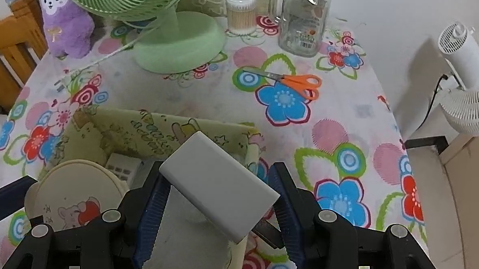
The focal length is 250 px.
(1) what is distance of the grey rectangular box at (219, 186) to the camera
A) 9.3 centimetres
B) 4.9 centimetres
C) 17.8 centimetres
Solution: A) 9.3 centimetres
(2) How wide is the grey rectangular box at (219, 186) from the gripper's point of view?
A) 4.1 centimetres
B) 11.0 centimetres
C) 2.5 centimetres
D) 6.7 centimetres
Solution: C) 2.5 centimetres
